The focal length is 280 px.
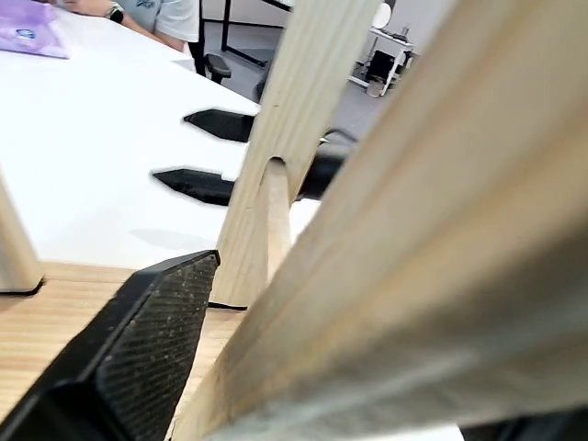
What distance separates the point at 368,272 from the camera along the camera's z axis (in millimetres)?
59

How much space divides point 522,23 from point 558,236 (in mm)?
35

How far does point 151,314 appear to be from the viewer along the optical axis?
62mm

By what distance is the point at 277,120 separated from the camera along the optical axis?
0.525 ft

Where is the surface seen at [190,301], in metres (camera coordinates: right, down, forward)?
(-0.032, 0.018, 0.080)

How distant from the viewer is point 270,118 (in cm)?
15.9

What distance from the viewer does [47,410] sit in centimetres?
4.3

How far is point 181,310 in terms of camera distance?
0.075 meters

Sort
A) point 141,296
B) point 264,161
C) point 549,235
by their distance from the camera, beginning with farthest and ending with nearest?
point 264,161
point 141,296
point 549,235

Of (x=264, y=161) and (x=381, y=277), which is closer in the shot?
(x=381, y=277)

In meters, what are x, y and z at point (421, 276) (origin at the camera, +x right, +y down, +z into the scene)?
(0.022, 0.007, 0.050)

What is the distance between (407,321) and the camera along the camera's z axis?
0.167 feet

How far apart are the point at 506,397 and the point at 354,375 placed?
28 mm

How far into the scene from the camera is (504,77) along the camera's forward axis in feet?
0.147

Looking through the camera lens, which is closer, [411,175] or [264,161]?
[411,175]
